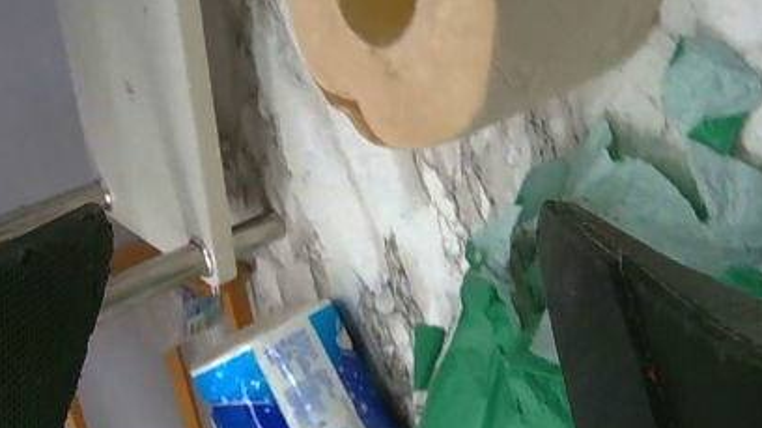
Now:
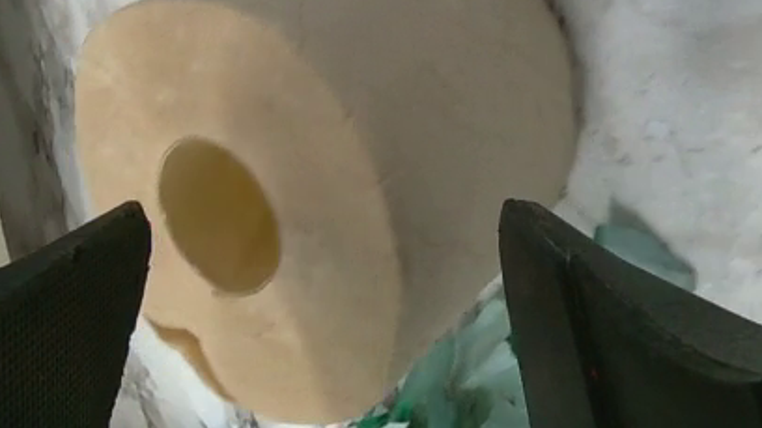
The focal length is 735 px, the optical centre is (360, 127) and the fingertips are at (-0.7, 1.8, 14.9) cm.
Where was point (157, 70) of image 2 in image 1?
out of view
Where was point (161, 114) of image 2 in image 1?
out of view
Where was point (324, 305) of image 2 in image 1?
[444, 39]
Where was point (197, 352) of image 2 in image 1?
[356, 112]
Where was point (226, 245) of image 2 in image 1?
[379, 11]
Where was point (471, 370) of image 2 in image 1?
[579, 182]
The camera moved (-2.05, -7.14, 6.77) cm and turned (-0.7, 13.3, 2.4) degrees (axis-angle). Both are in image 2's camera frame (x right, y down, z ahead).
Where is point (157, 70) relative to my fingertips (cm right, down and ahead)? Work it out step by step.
In image 1: out of view, so can't triangulate
Depth by eye ≈ 17.0 cm
Right of the camera = (x − centre x) × depth ÷ focal length = (157 − 360) × 17.0 ÷ 735 = -4.7 cm
Down from the camera = (y − centre y) × depth ÷ focal length = (70 − 127) × 17.0 ÷ 735 = -1.3 cm
Offset = (right, down, depth) − fingertips = (-4.7, -1.3, 17.0) − (-0.7, 1.8, 14.9) = (-4.0, -3.1, 2.1) cm
Between the fingers? no
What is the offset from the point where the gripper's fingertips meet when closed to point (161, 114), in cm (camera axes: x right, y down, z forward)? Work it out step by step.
In image 1: out of view, so can't triangulate
Depth by eye ≈ 17.5 cm
Right of the camera = (x − centre x) × depth ÷ focal length = (161 − 360) × 17.5 ÷ 735 = -4.7 cm
Down from the camera = (y − centre y) × depth ÷ focal length = (114 − 127) × 17.5 ÷ 735 = -0.3 cm
Offset = (right, down, depth) − fingertips = (-4.7, -0.3, 17.5) − (-0.7, 1.8, 14.9) = (-4.0, -2.1, 2.6) cm
Between the fingers? no
